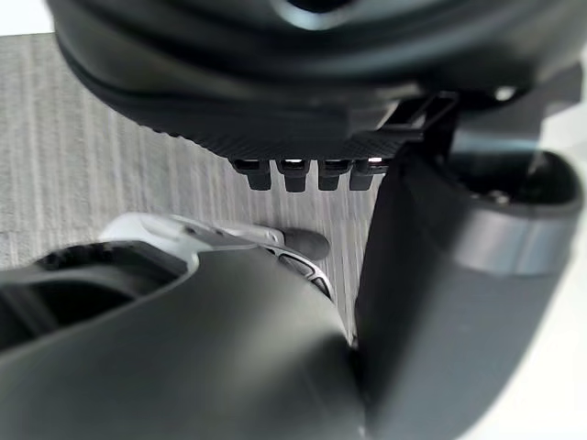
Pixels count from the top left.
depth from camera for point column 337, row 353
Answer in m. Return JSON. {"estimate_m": 0.084}
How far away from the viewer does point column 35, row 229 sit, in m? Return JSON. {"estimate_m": 0.558}
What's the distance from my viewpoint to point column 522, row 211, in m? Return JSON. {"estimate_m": 0.039}
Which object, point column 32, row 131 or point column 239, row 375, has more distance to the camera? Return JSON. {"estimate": "point column 32, row 131"}
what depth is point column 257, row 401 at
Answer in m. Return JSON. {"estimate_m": 0.061}
